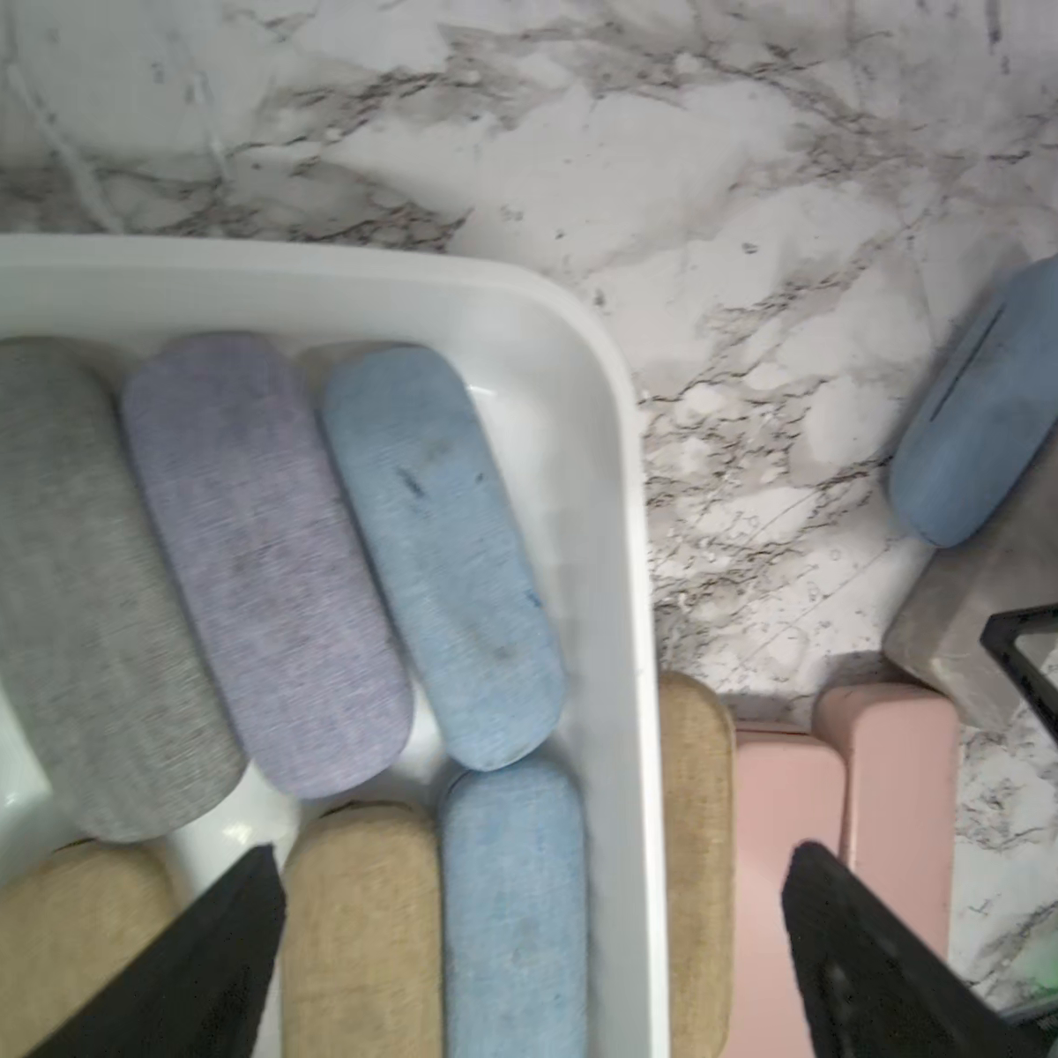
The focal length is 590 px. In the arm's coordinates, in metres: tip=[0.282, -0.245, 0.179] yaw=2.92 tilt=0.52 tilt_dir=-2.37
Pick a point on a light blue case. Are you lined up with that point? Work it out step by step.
Light blue case: at (1001, 391)
Spot straight below the gripper: (415, 669)
Error right in the image ≈ 0.282 m
Error up in the image ≈ 0.109 m
Image right, in the arm's axes = (cos(yaw), sin(yaw)) = (cos(2.92), sin(2.92)) = (-0.976, 0.220)
Image up, in the arm's axes = (-sin(yaw), cos(yaw)) = (-0.220, -0.976)
Move = error right × image right + error up × image up = 0.282 × (-0.976, 0.220) + 0.109 × (-0.220, -0.976) = (-0.299, -0.044) m
Goal = tip + move = (0.282, -0.245) + (-0.299, -0.044) = (-0.017, -0.289) m
Length of the move = √((-0.299)² + (-0.044)²) = 0.302 m
Lined up (within 0.02 m)? 0.302 ≥ 0.02, so no
